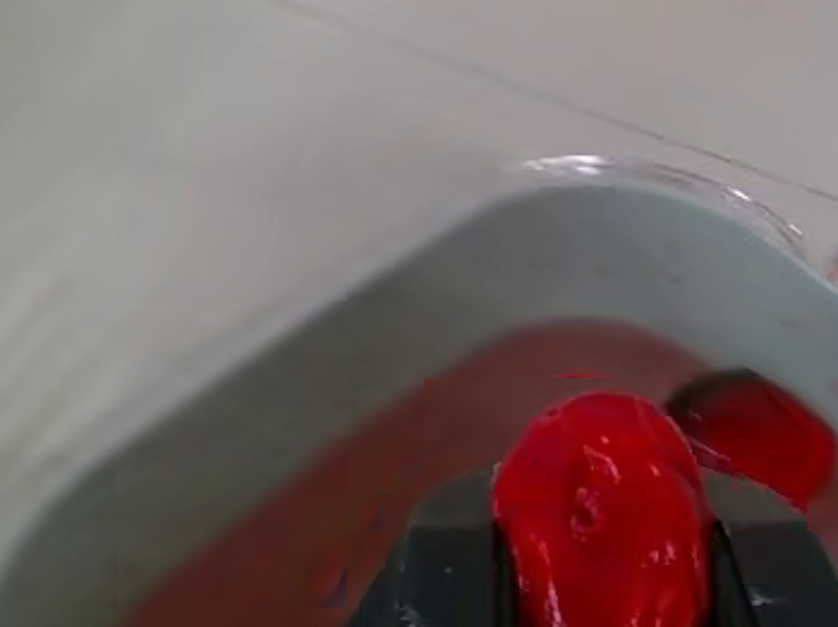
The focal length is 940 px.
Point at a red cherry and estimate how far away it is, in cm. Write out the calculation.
Location: (599, 506)
Edge pixels: (520, 597), (708, 577)
Size in the image = sqrt((708 - 520)^2 + (597 - 577)^2) = 189 px
Real size: about 1.5 cm
Distance = focal length * real size / size in the image = 940 * 1.5 / 189 = 7.5 cm
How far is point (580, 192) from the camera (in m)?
0.163
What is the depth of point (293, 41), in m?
0.285
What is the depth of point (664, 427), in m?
0.084
